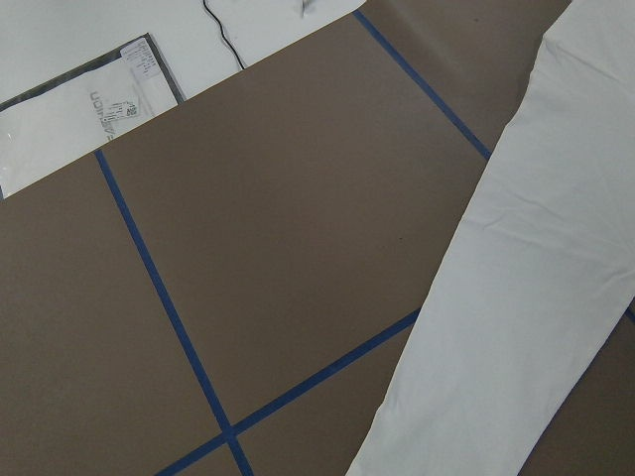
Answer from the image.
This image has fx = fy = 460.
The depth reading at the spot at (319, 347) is 477 mm.
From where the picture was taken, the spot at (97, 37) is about 826 mm away.
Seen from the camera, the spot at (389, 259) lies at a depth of 504 mm.
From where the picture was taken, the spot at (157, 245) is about 541 mm away.
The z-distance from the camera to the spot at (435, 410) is 441 mm.
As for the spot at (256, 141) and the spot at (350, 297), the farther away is the spot at (256, 141).
